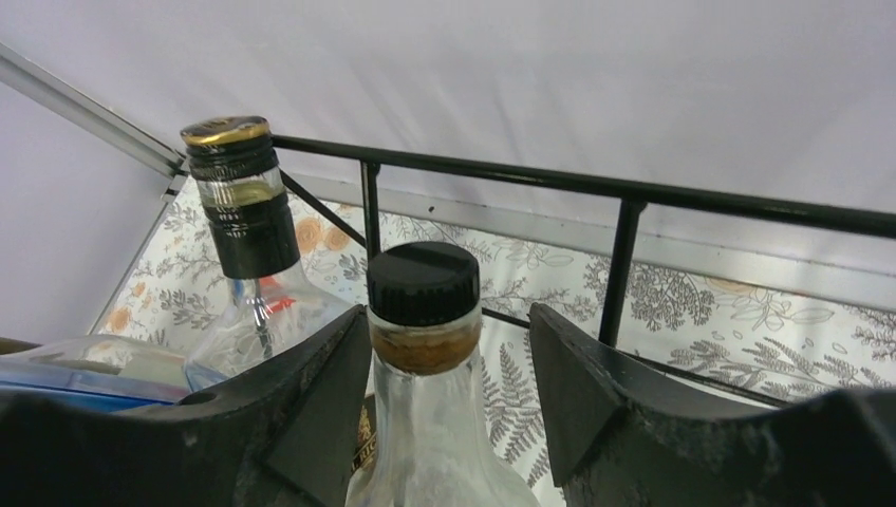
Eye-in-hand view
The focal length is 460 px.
[INFO] L/R offset to the bottle at pixel (409, 312) (cm; positive means right): -0.9
[INFO] side offset the black cap at pixel (421, 274) (cm; positive means right): -0.7
